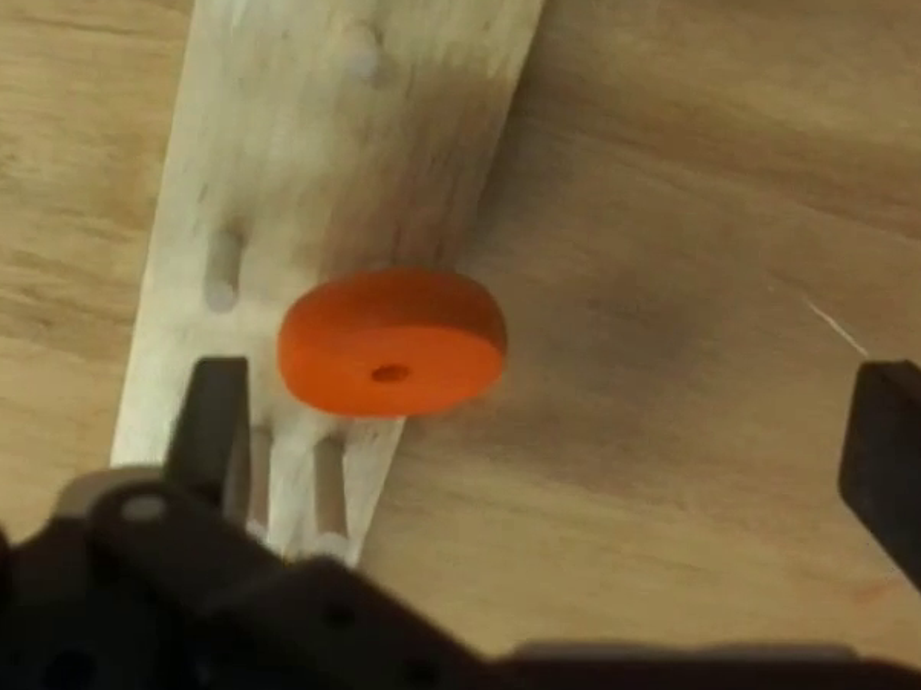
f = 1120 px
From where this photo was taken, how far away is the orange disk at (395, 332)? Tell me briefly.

Estimated at 17.0 cm.

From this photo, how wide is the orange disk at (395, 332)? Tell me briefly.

Around 3.6 cm across.

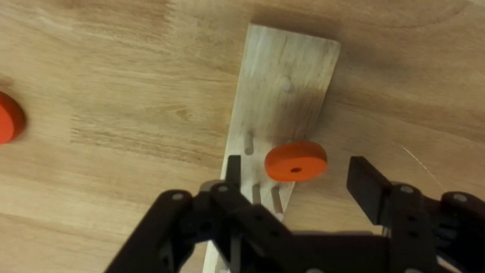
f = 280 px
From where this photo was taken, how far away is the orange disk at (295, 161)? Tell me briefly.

Estimated at 15.8 cm.

